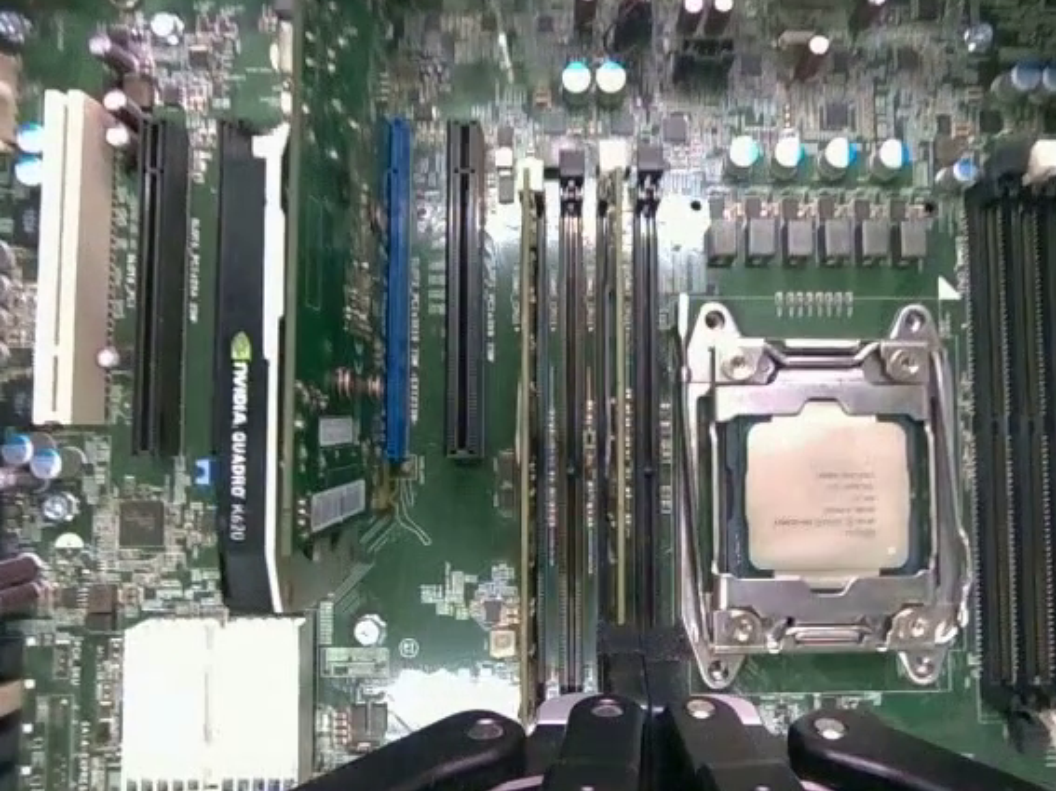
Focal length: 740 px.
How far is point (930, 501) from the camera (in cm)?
19.6
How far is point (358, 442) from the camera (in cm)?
16.6
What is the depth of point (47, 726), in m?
0.192
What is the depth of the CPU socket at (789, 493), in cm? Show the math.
Real size ≈ 7.5 cm
Opposite edges: (678, 493), (958, 493)
Size in the image = 958 - 678 = 280 px
Distance from the camera = focal length * real size / size in the image = 740 * 7.5 / 280 = 19.8 cm
